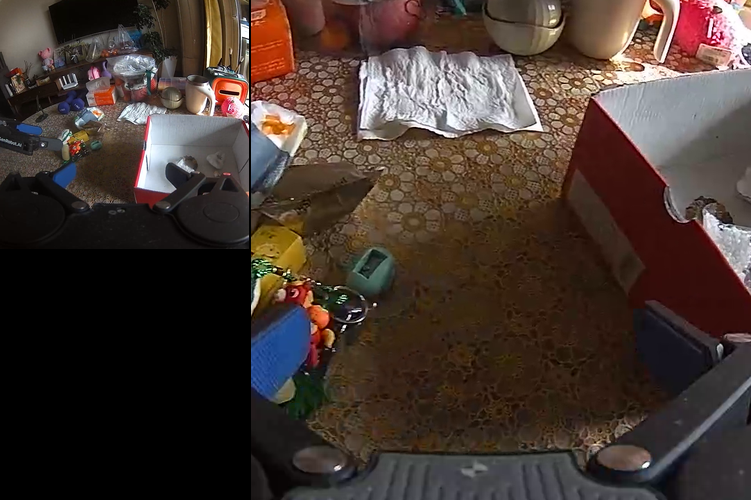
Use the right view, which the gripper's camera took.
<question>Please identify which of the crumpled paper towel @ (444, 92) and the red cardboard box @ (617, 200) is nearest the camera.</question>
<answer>The red cardboard box</answer>
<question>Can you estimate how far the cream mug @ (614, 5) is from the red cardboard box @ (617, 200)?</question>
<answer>11.0 inches</answer>
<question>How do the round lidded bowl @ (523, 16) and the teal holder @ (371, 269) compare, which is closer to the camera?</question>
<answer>The teal holder</answer>
